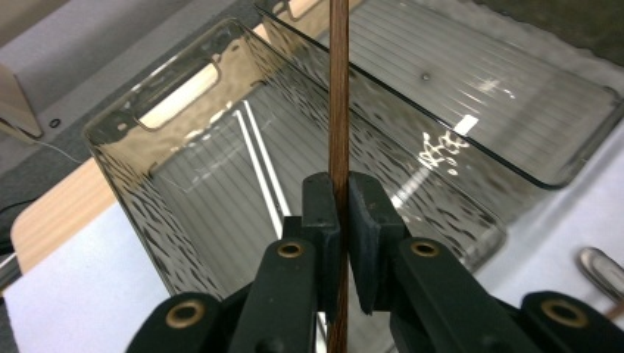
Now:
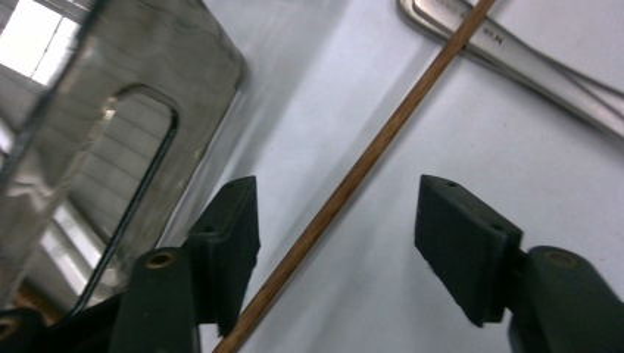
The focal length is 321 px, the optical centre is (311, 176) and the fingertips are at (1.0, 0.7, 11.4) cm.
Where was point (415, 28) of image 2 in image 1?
[590, 279]
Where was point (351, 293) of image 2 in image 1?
out of view
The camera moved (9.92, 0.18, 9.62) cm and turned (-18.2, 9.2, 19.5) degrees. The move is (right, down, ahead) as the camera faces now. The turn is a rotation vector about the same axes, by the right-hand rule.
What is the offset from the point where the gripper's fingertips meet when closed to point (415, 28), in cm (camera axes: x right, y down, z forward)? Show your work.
Match in image 1: (590, 279)
Lens distortion: small
With the camera's turn undone = (590, 279) rotated by (18.2, -9.2, -19.5) degrees = (509, 92)
Shift in x = 509 - 415 = 94 px
Pixels from centre = 509 - 311 = 198 px
Depth = (focal length * move right - pixels from centre * move ahead) / shift = (321 * 9.92 - 198 * 9.62) / 94 = (3184.32 - 1904.76) / 94 = 1279.56 / 94 = 13.6 cm
Right of the camera = (x - centre x) * depth / focal length = (415 - 311) * 13.6 / 321 = 4.4 cm
Down from the camera = (y - centre y) * depth / focal length = (28 - 176) * 13.6 / 321 = -6.3 cm
Offset = (right, down, depth) - fingertips = (4.4, -6.3, 13.6) - (1.0, 0.7, 11.4) = (3.4, -7.0, 2.2) cm
Between the fingers? no
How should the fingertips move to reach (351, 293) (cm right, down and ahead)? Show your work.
Match in image 1: out of view, so can't triangulate
Depth: about 13.1 cm
Right of the camera = (x - centre x) * depth / focal length = (351 - 311) * 13.1 / 321 = 1.6 cm
Down from the camera = (y - centre y) * depth / focal length = (293 - 176) * 13.1 / 321 = 4.8 cm
Offset = (right, down, depth) - fingertips = (1.6, 4.8, 13.1) - (1.0, 0.7, 11.4) = (0.6, 4.1, 1.7) cm
Between the fingers? no
